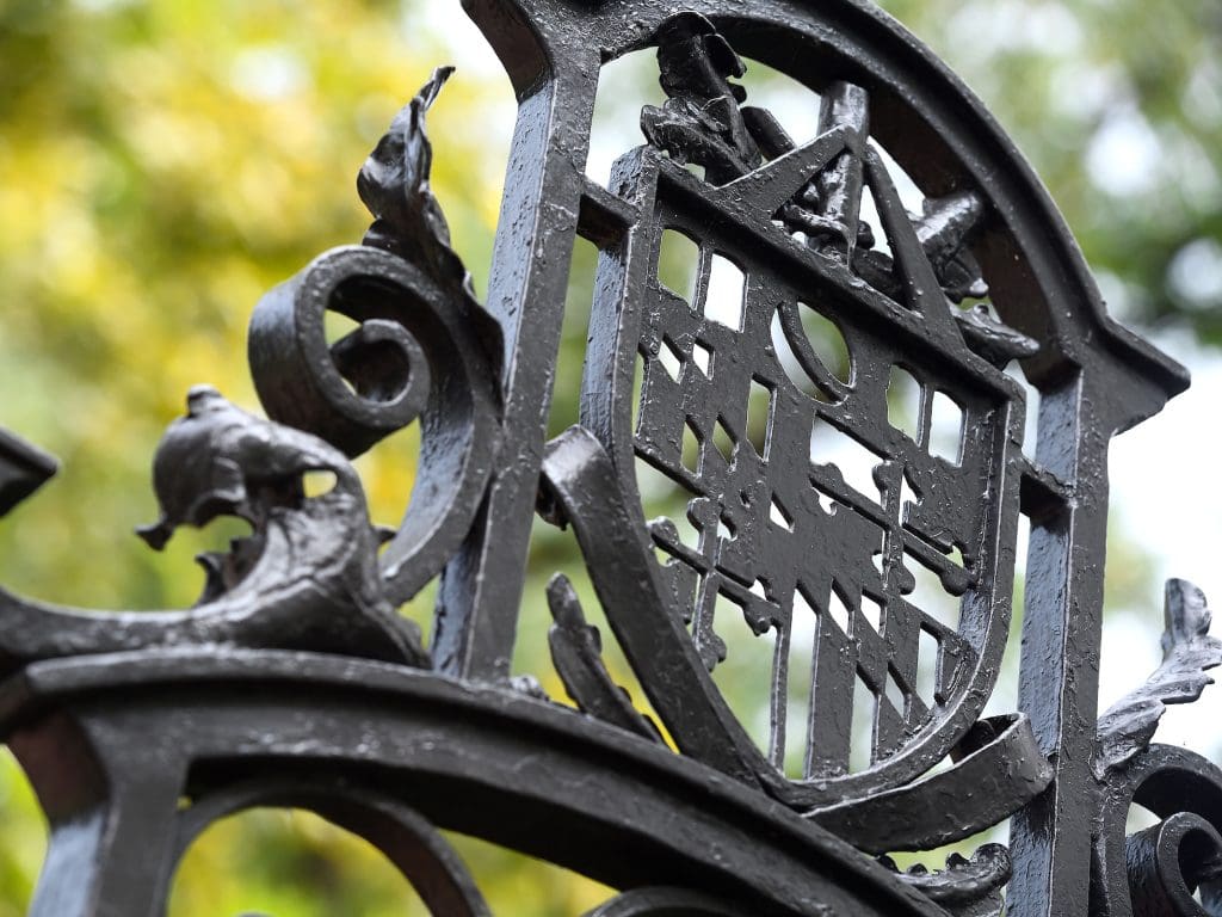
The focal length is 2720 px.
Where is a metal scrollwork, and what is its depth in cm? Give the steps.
Position in the image: (393, 350)
Endpoints: (403, 108), (418, 589)
Size in the image = √((418 - 403)² + (589 - 108)²) = 481 px
Actual size ≈ 27.8 cm
Depth = focal length × actual size / size in the image = 2720 × 27.8 / 481 = 157.2 cm
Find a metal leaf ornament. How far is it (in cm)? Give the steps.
Position in the image: (411, 194)
Endpoints: (401, 110), (436, 278)
Size in the image = √((436 - 401)² + (278 - 110)²) = 172 px
Actual size ≈ 10.1 cm
Depth = focal length × actual size / size in the image = 2720 × 10.1 / 172 = 159.7 cm
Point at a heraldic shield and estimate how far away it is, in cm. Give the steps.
Position in the image: (790, 411)
Endpoints: (704, 19), (894, 783)
Size in the image = √((894 - 704)² + (783 - 19)²) = 787 px
Actual size ≈ 52.2 cm
Depth = focal length × actual size / size in the image = 2720 × 52.2 / 787 = 180.4 cm
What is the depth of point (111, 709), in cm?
138.0
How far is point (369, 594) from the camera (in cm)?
148.5
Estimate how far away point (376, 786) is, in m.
1.469
